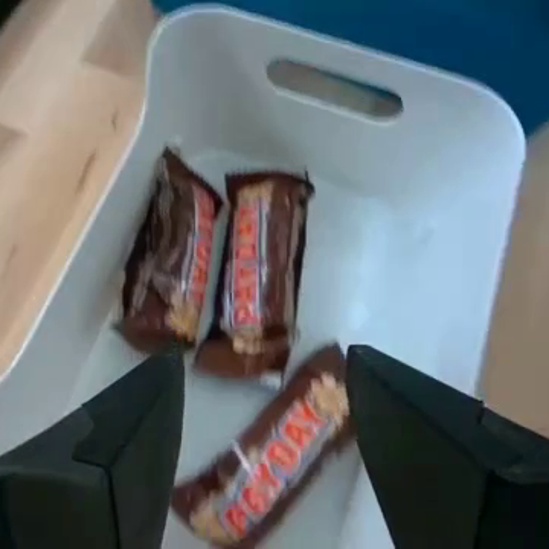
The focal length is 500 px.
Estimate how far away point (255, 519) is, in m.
0.175
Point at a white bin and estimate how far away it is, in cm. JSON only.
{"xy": [412, 173], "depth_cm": 21.7}
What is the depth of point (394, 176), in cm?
22.3
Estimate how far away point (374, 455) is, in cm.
9.1
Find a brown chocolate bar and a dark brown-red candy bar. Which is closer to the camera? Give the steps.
Brown chocolate bar: pixel (243, 351), depth ≈ 20.0 cm
Dark brown-red candy bar: pixel (234, 502), depth ≈ 17.7 cm
Comparison: 17.7 < 20.0
Closer: dark brown-red candy bar
